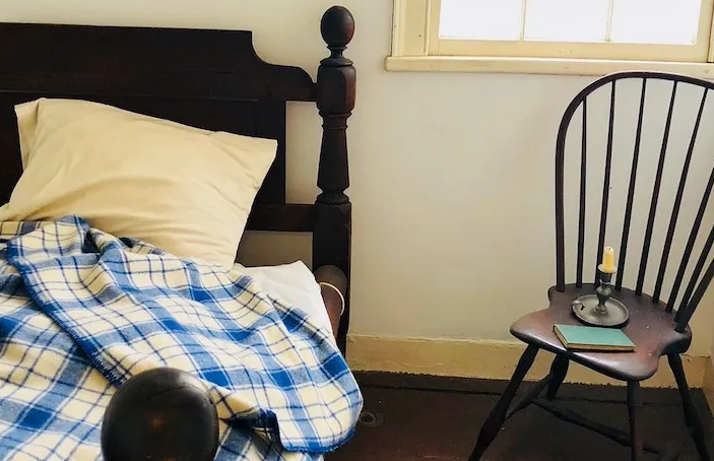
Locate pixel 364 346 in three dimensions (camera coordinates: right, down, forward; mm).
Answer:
(20, 337, 2479)

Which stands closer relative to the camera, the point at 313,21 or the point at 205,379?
the point at 205,379

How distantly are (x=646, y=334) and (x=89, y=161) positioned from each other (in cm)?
130

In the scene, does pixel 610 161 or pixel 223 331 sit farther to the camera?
pixel 610 161

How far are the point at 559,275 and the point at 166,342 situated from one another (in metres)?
1.04

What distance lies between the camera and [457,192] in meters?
2.33

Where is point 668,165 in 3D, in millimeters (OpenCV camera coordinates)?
(818, -172, 2278)

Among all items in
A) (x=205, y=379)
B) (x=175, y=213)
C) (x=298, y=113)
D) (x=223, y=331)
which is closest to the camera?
(x=205, y=379)

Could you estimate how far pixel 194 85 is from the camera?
7.08 ft

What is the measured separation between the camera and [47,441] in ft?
3.91

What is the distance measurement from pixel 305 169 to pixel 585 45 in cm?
80

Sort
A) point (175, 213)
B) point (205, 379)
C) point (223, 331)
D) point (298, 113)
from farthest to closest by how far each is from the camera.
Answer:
1. point (298, 113)
2. point (175, 213)
3. point (223, 331)
4. point (205, 379)

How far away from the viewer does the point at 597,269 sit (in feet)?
6.80

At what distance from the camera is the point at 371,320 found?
97.1 inches

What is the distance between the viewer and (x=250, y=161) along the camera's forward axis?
209 centimetres

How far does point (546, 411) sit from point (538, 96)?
835 millimetres

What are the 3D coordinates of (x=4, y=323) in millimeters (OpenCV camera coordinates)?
(-604, 159, 1451)

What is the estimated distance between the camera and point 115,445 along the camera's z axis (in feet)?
2.11

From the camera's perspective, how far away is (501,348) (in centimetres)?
244

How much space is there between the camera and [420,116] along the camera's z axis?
7.47ft

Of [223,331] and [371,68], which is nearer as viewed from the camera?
[223,331]

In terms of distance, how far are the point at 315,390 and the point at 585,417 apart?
89 centimetres

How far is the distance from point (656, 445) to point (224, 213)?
1.22 meters
